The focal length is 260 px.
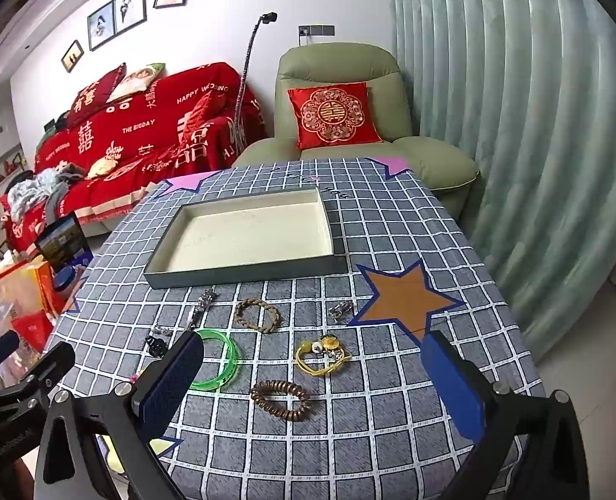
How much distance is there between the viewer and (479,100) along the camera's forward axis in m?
0.741

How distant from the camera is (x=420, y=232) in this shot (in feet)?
1.404

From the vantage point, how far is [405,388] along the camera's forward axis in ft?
0.735

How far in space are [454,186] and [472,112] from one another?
37.2cm

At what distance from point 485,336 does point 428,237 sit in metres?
0.207

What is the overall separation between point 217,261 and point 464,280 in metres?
0.383

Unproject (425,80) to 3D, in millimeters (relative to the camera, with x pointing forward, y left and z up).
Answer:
(1097, -647, 950)

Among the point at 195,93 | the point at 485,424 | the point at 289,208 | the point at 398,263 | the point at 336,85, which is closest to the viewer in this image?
the point at 485,424

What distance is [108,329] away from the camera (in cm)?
29.6

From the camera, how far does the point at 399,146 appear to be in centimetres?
110.2

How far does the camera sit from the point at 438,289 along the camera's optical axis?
1.059ft

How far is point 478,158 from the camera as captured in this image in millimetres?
840

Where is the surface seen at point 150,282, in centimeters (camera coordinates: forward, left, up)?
(34.3, 24.4, -4.7)

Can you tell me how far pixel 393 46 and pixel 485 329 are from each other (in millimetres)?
1955

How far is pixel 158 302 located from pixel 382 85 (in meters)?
1.475

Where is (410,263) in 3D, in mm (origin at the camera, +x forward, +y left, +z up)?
(366, -154, -20)

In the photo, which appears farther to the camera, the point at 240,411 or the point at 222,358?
the point at 222,358

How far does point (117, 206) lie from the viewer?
116.9cm

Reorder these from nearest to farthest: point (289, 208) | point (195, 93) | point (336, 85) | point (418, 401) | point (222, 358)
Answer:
point (418, 401), point (222, 358), point (289, 208), point (336, 85), point (195, 93)

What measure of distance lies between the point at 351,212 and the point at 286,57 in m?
1.312

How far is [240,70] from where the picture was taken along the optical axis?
149.2cm

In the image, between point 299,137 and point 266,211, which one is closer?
point 266,211

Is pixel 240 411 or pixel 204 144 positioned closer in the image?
pixel 240 411
